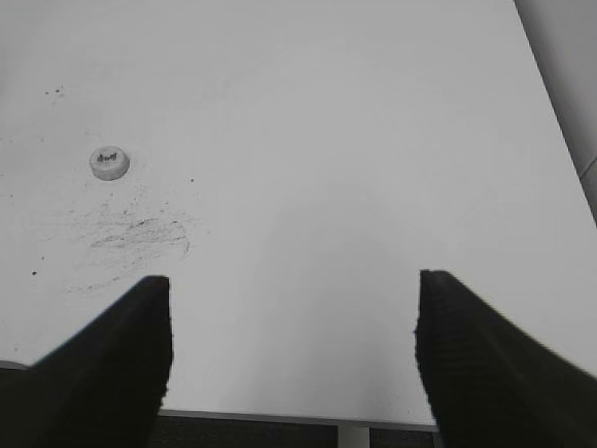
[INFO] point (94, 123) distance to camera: 46.4 centimetres
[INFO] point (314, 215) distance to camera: 42.0 centimetres
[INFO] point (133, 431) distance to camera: 9.7 centimetres
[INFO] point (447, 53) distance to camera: 54.8 centimetres
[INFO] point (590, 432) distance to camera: 6.3 centimetres
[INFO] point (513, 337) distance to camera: 8.9 centimetres
